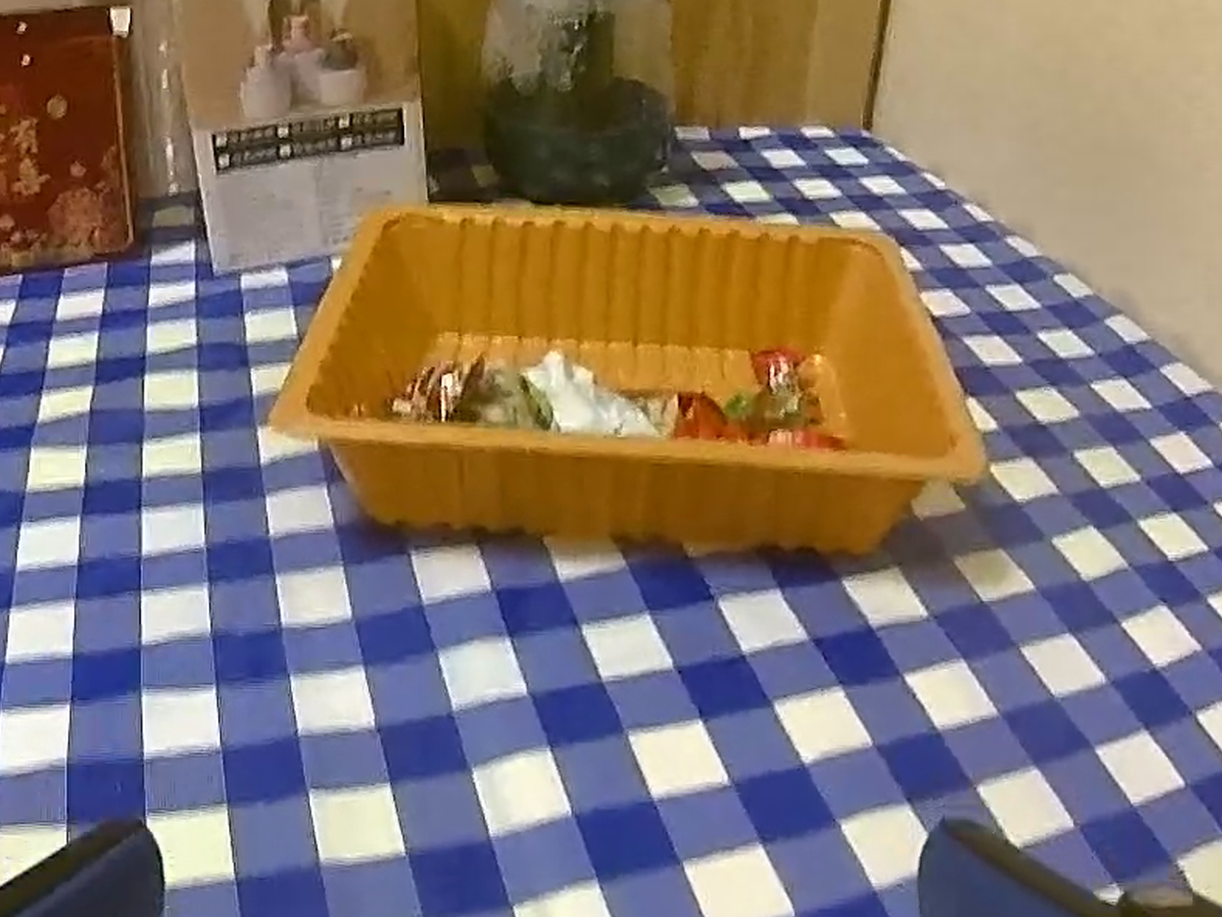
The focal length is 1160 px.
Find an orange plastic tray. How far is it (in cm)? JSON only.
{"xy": [634, 497], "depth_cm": 45.7}
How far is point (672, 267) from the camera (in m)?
0.58
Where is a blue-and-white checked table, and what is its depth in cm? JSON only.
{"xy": [417, 682], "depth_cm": 41.8}
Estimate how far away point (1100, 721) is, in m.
0.40
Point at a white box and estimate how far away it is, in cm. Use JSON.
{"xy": [304, 87], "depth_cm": 60.3}
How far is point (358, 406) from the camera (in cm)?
49.7
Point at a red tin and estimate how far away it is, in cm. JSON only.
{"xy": [30, 144], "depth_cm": 60.2}
